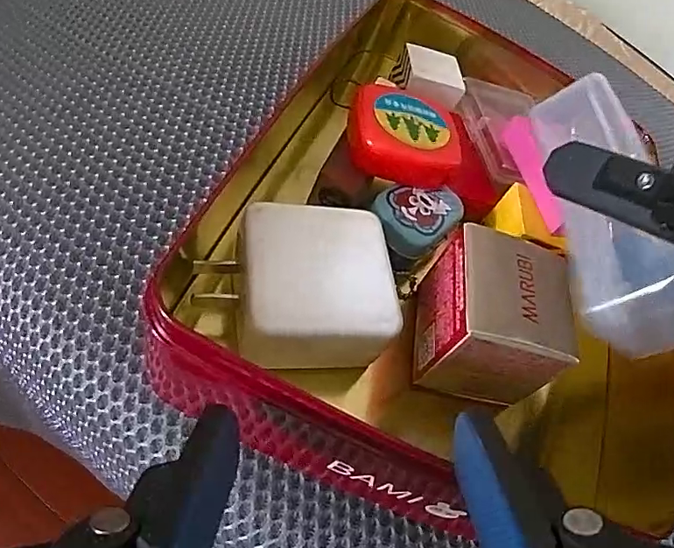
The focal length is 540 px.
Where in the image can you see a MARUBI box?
(500, 317)

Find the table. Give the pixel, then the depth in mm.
(49, 124), 222 millimeters

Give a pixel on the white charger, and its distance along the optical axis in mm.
(316, 286), 168 millimeters

